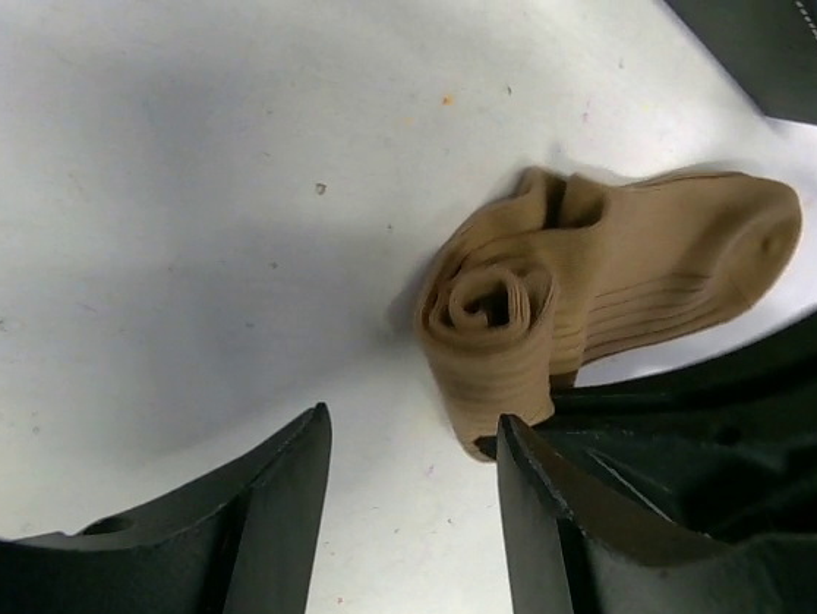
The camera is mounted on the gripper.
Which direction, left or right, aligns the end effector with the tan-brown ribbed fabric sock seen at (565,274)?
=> Right!
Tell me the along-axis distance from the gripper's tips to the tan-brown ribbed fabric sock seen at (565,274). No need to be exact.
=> 6 cm forward.
